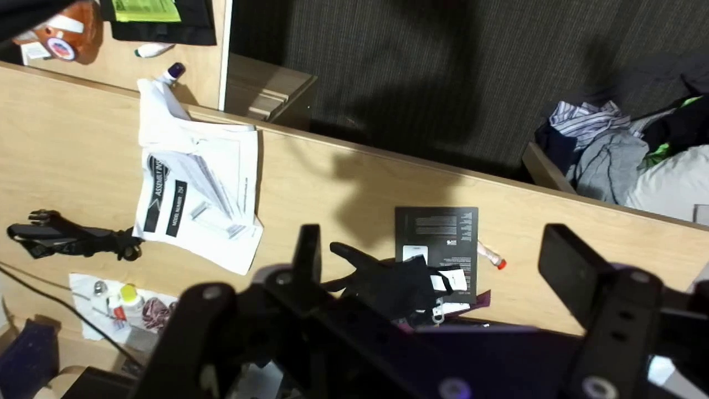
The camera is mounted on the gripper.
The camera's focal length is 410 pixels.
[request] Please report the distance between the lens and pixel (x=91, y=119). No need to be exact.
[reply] The scene depth at pixel (x=91, y=119) is 629 mm.
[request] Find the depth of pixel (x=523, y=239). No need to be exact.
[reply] The scene depth at pixel (x=523, y=239) is 626 mm.
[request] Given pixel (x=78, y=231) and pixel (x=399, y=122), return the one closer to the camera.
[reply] Comparing pixel (x=78, y=231) with pixel (x=399, y=122), the nearer to the camera is pixel (x=78, y=231).
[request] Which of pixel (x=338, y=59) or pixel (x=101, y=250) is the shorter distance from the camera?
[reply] From the camera's viewpoint, the closer of pixel (x=338, y=59) and pixel (x=101, y=250) is pixel (x=101, y=250).
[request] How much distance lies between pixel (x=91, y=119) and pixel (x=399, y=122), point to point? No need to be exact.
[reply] The real-world distance between pixel (x=91, y=119) and pixel (x=399, y=122) is approximately 905 mm.
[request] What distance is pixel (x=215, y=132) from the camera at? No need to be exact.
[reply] Looking through the camera, pixel (x=215, y=132) is about 545 mm away.
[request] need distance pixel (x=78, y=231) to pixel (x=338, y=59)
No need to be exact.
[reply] Straight-line distance, pixel (x=78, y=231) to pixel (x=338, y=59): 860 mm.
